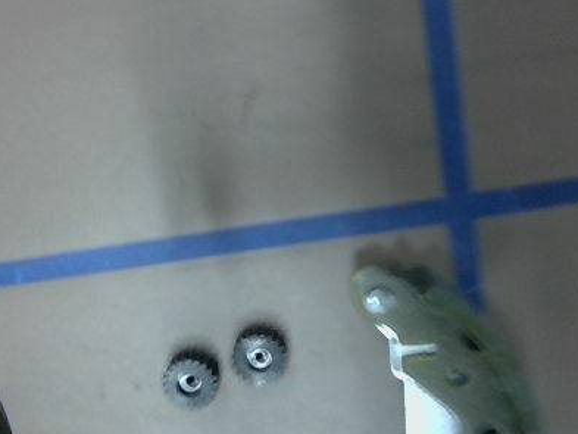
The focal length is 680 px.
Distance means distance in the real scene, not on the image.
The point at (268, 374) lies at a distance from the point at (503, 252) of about 10.1 cm.
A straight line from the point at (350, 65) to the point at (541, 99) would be 7.0 cm long.
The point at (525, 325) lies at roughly 26.4 cm from the camera.
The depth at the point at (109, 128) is 25.3 cm.
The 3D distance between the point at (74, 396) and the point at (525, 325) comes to 17.9 cm.
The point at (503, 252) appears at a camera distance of 26.0 cm.
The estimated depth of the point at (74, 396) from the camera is 27.1 cm.
